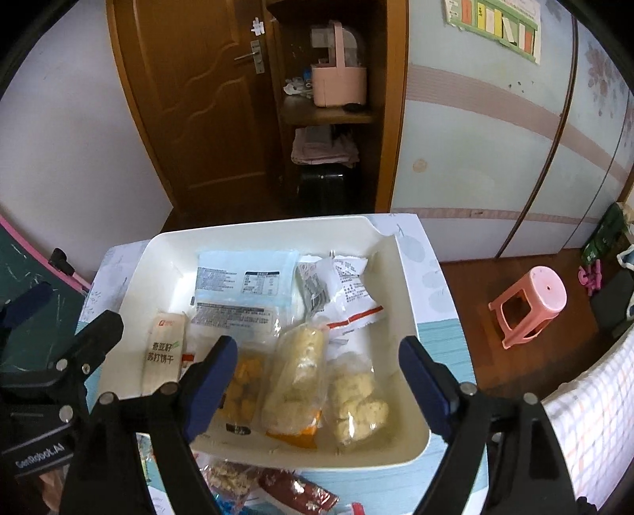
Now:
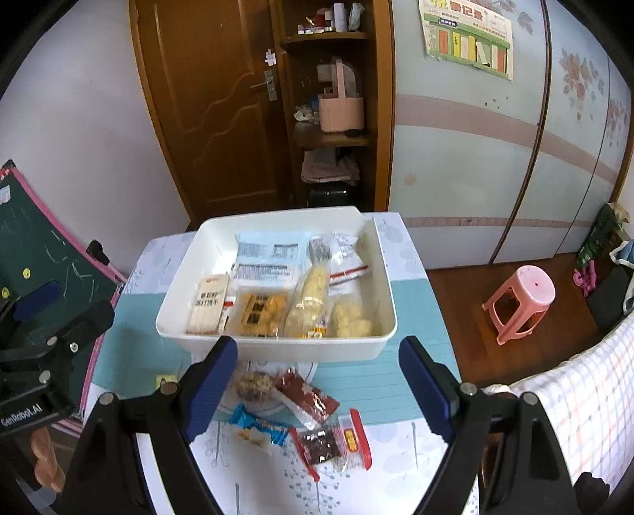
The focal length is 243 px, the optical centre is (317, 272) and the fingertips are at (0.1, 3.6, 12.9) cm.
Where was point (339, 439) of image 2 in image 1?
out of view
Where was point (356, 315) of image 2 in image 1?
[366, 395]
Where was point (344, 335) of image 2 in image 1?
[347, 433]
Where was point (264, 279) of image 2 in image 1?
[232, 329]
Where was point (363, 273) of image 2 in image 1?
[375, 319]
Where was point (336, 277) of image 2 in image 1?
[336, 326]
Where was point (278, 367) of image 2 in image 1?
[256, 464]
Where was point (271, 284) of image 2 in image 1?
[242, 337]
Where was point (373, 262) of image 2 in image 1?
[391, 305]
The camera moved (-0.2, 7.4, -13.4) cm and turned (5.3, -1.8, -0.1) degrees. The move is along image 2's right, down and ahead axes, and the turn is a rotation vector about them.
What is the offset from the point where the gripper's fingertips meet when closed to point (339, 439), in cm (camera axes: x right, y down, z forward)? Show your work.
Match in image 1: out of view, so can't triangulate
Estimated depth ~ 23.0 cm
Right of the camera ~ 2.5 cm
Down from the camera ~ 19.2 cm
From the fingertips = (right, down, depth) - fingertips = (2.5, 19.2, 23.0) - (0.1, 3.6, 12.9) = (2.4, 15.6, 10.1) cm
Would the fingertips close on that exact spot? no
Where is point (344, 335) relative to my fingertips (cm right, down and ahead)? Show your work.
Match in image 1: (347, 433)
Lens distortion: too large to triangulate
Estimated depth ~ 29.3 cm
Right of the camera ~ 3.3 cm
Down from the camera ~ 7.8 cm
From the fingertips = (right, down, depth) - fingertips = (3.3, 7.8, 29.3) - (0.1, 3.6, 12.9) = (3.2, 4.2, 16.4) cm
Would the fingertips close on that exact spot? no
